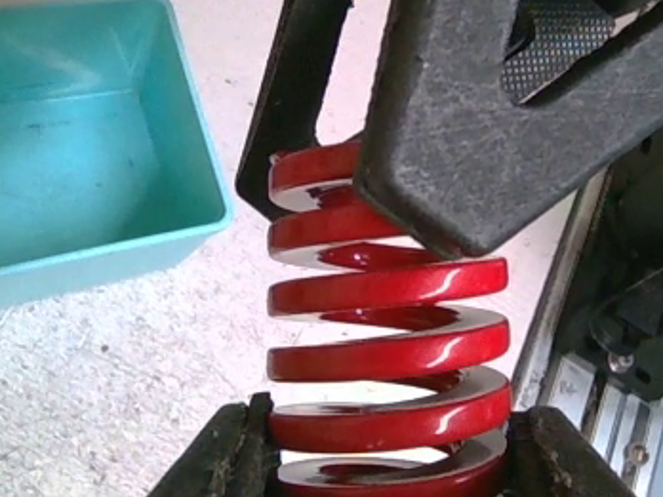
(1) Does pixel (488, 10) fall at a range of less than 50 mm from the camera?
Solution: No.
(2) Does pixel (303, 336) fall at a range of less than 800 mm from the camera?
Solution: Yes.
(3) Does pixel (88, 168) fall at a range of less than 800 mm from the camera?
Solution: Yes.
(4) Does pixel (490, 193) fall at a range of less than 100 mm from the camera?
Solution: Yes.
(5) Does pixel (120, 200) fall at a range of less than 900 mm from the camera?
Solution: Yes.
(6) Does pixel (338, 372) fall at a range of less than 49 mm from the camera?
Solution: No.
